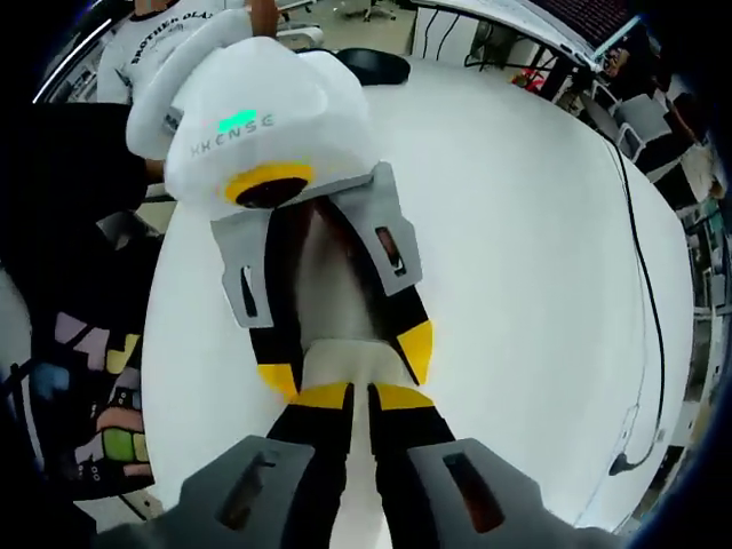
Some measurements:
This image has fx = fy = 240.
Do you think pixel (388, 259) or pixel (452, 209) is closer to the camera?
Answer:
pixel (388, 259)
how far pixel (477, 106) from pixel (452, 209)
Answer:
~16 centimeters
Distance of pixel (439, 312) from the lens?
Answer:
~16 centimeters
Pixel (453, 260) or pixel (477, 106): which one is farther away from the camera?
Answer:
pixel (477, 106)
Please report the distance between the lens and pixel (542, 411).
Answer:
~14 centimeters
How far away does pixel (239, 358) sit from the point where this was shot?
Answer:
~15 centimeters
